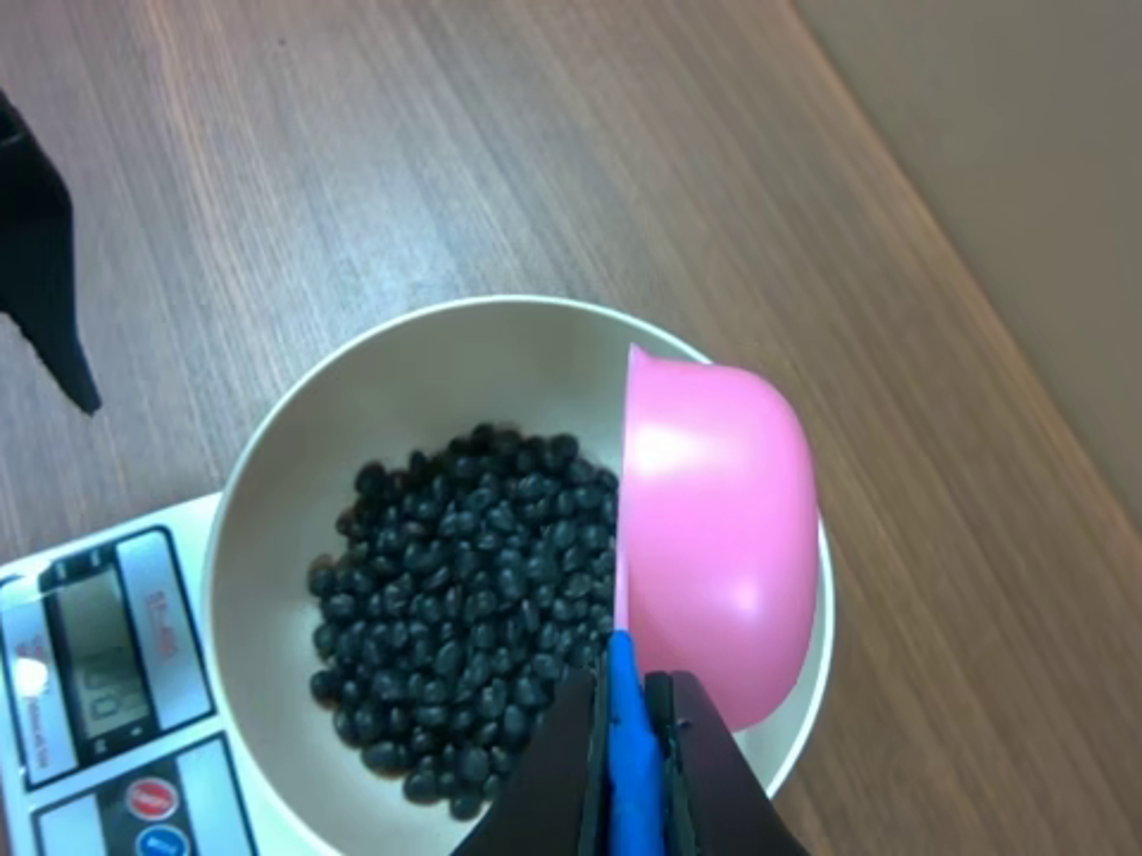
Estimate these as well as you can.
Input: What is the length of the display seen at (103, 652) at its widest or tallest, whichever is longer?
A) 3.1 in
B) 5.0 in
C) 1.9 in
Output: C) 1.9 in
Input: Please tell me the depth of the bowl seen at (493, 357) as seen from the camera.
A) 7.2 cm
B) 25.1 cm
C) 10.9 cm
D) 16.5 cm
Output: B) 25.1 cm
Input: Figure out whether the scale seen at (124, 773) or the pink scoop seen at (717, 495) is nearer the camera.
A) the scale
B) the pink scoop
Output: B) the pink scoop
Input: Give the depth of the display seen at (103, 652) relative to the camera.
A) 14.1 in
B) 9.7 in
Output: B) 9.7 in
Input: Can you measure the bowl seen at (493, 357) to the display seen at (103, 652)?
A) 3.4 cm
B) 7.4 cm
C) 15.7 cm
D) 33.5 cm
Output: C) 15.7 cm
